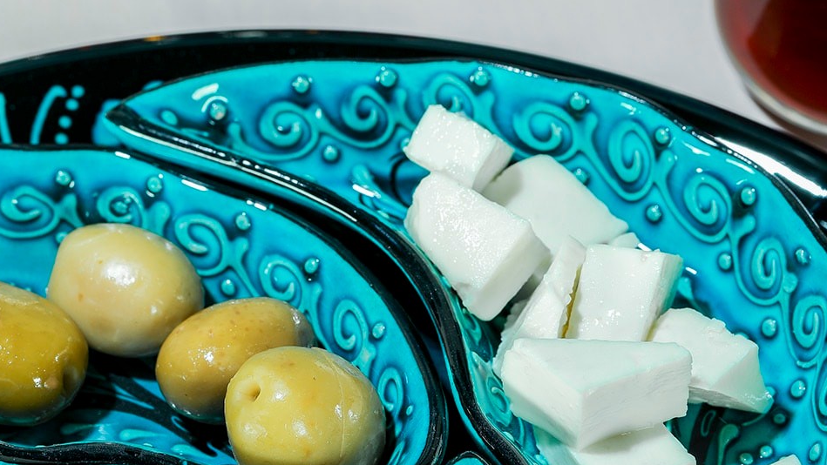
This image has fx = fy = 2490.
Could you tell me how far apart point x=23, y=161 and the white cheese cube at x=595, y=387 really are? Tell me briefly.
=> Straight-line distance, point x=23, y=161 to the white cheese cube at x=595, y=387: 112 mm.
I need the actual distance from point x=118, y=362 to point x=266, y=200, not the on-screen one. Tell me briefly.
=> Point x=118, y=362 and point x=266, y=200 are 39 mm apart.
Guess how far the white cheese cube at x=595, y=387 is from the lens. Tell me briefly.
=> The camera is separated from the white cheese cube at x=595, y=387 by 397 mm.
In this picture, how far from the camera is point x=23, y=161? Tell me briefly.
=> Seen from the camera, point x=23, y=161 lies at a depth of 443 mm.
